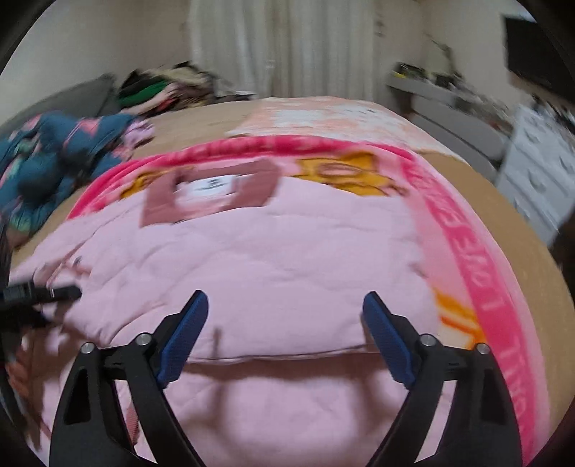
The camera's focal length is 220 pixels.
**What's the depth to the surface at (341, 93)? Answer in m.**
2.107 m.

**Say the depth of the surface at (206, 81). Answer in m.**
1.750 m.

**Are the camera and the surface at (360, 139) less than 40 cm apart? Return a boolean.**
False

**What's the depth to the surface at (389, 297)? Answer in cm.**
15.3 cm.

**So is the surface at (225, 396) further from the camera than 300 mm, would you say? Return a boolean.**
False

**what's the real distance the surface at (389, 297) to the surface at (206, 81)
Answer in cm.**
245.9 cm.

